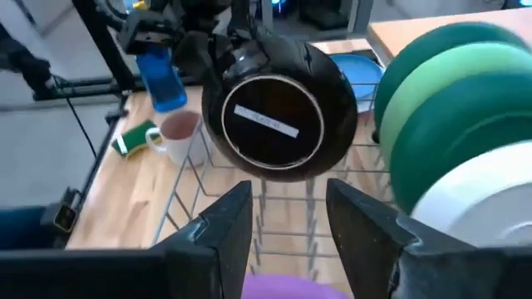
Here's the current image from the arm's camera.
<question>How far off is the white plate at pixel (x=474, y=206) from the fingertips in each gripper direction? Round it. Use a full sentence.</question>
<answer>The fingertips need to go 20 cm to the right, 10 cm down and 14 cm forward.</answer>
